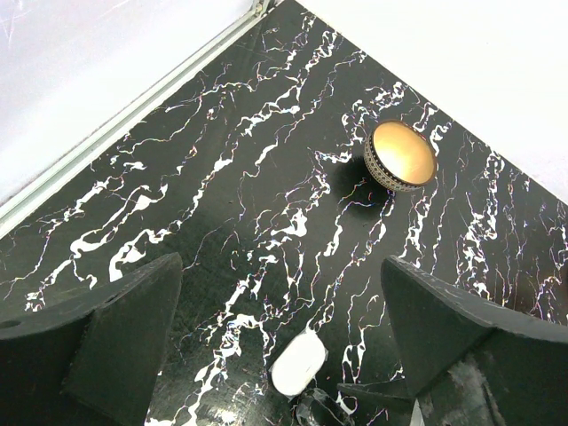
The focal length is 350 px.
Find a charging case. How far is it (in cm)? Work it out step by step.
Position in the image: (298, 364)
Edge pixels: (277, 390), (319, 339)
Apparent span = √((319 − 277)² + (390 − 339)²) = 66 px
True span ≈ 6.8 cm
Distance from the camera = focal length × true span ÷ apparent span = 350 × 6.8 ÷ 66 = 36.1 cm
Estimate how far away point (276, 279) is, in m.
0.406
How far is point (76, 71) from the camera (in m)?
0.342
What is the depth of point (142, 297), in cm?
10.7
